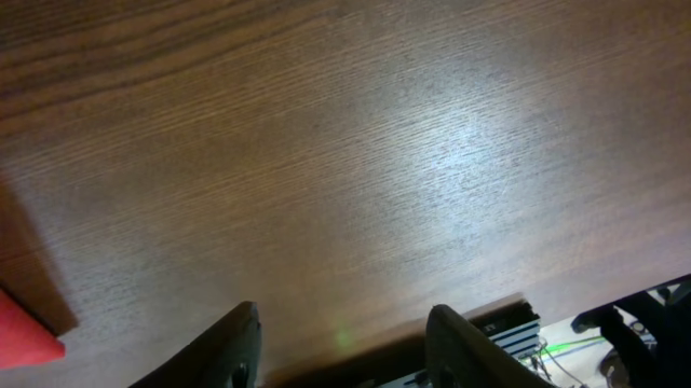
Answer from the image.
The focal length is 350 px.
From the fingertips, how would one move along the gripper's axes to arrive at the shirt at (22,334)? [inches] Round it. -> left 9 in; down 5 in; forward 4 in
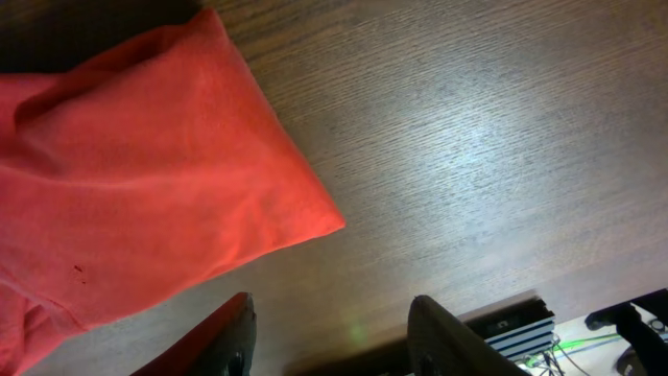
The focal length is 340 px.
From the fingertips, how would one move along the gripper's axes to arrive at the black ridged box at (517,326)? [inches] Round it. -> right 7 in; down 8 in; forward 7 in
